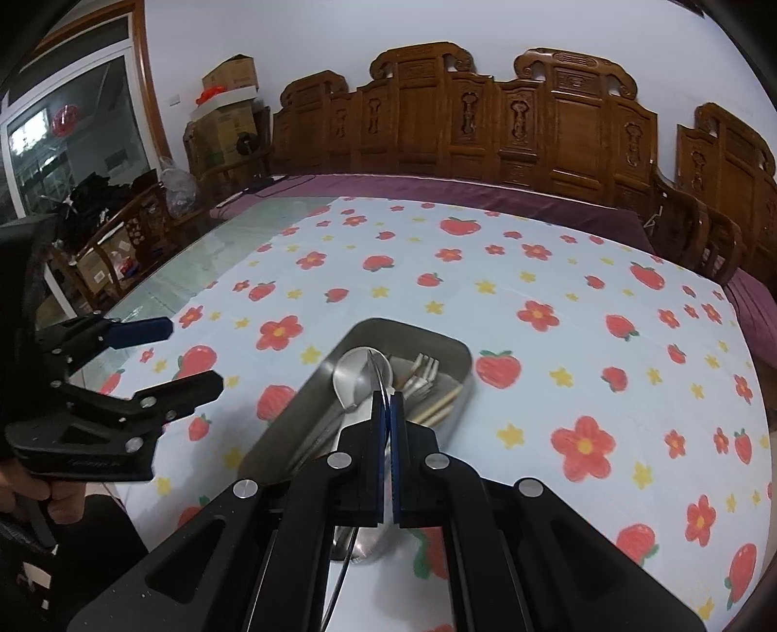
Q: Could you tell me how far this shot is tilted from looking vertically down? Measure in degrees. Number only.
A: 49
